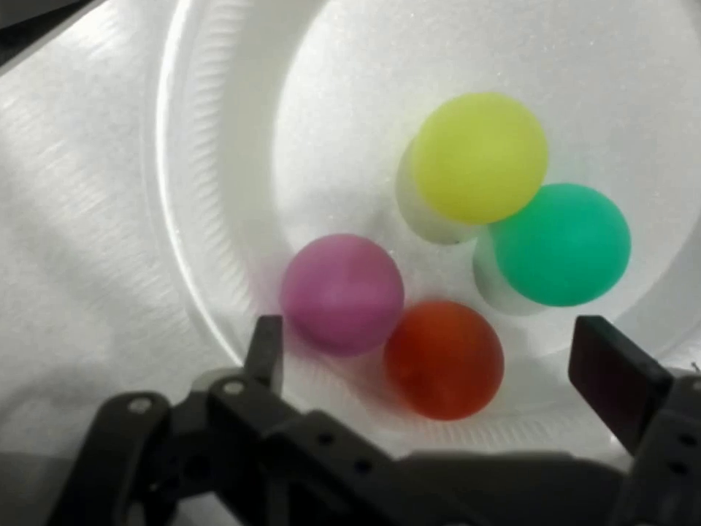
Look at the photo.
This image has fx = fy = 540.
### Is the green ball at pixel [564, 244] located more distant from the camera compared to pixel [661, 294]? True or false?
false

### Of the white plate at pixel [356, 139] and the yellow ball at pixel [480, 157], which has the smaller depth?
The yellow ball is in front.

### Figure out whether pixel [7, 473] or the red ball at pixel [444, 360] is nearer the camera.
The red ball at pixel [444, 360] is the nearer one.

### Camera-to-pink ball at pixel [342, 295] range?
It's about 155 millimetres away.

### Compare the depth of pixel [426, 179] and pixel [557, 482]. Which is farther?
Pixel [426, 179].

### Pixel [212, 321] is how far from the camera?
It's roughly 185 millimetres from the lens.

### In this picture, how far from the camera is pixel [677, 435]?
Around 95 millimetres.

